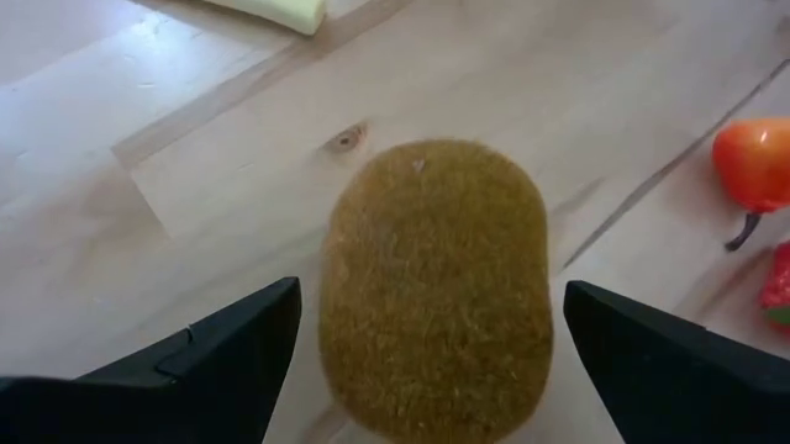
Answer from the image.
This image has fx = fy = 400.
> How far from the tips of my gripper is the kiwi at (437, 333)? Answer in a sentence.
The distance from the fingertips to the kiwi is 2.5 centimeters.
